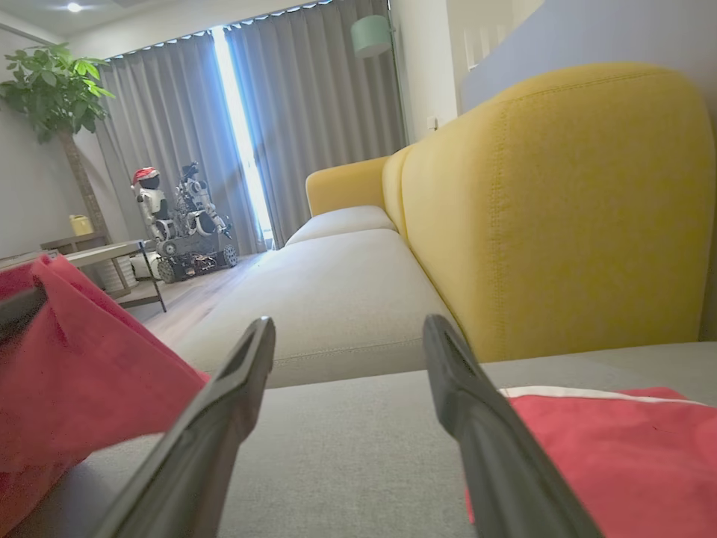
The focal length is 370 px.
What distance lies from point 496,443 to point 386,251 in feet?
3.505

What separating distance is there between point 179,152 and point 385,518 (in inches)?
160.24

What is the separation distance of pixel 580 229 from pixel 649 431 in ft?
1.043

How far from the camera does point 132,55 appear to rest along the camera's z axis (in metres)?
3.441

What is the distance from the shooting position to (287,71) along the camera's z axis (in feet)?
11.552

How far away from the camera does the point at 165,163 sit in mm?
3651

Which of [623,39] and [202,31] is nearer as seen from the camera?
[623,39]

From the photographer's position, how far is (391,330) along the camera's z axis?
1.988 feet

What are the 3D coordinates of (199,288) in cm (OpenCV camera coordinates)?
(-121.6, 15.1, 275.2)

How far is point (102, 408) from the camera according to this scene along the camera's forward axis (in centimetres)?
16.9

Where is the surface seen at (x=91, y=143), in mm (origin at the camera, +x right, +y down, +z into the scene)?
(-2475, -1163, 3357)

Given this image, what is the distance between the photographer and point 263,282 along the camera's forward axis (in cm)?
98.2

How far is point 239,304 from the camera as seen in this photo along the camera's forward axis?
32.49 inches

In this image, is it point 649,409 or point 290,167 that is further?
point 290,167

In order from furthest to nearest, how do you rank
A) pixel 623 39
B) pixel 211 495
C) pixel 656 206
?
pixel 623 39 > pixel 656 206 > pixel 211 495

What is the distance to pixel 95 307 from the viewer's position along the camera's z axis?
167mm

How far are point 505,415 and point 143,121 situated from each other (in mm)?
4344
